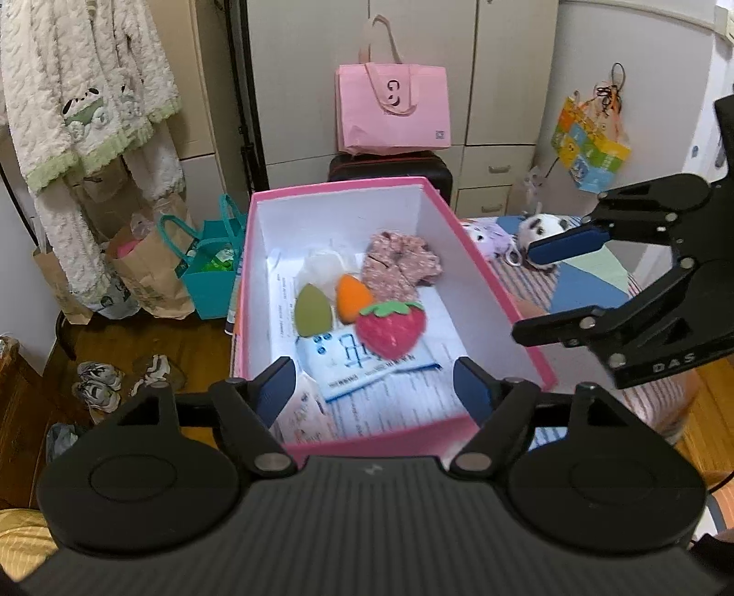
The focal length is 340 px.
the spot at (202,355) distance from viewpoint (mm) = 1062
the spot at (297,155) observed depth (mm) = 994
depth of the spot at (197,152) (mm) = 993
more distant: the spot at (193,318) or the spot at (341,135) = spot at (193,318)
